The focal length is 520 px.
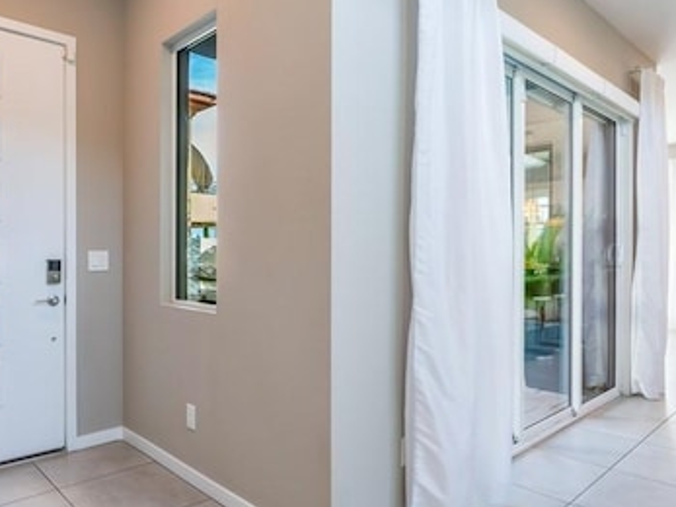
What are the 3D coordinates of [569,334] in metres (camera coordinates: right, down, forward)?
(1.57, 0.57, 3.75)

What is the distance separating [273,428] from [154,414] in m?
1.08

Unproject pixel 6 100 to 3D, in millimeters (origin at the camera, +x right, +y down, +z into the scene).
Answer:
(-1802, -825, 2721)

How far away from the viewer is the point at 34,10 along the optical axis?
2853 millimetres

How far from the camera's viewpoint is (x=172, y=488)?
8.22ft

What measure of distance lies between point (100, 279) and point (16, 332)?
55 cm

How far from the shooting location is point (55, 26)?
2.93 m

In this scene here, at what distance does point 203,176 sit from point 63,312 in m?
1.16

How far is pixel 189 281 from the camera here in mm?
2863

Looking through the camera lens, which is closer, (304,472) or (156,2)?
(304,472)

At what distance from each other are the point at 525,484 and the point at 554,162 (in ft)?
6.97

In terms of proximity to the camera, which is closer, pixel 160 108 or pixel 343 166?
pixel 343 166

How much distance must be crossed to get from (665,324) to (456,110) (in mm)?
3230

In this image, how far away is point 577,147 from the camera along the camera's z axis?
387 cm

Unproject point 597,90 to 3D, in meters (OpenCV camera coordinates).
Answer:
(1.74, -1.10, 3.79)

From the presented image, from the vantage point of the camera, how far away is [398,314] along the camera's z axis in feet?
7.16

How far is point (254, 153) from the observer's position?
2257 mm

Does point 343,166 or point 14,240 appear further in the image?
point 14,240

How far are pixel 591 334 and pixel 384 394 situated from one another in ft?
9.22

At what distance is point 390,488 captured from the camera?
2.14 m

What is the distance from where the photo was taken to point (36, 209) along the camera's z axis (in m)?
2.81
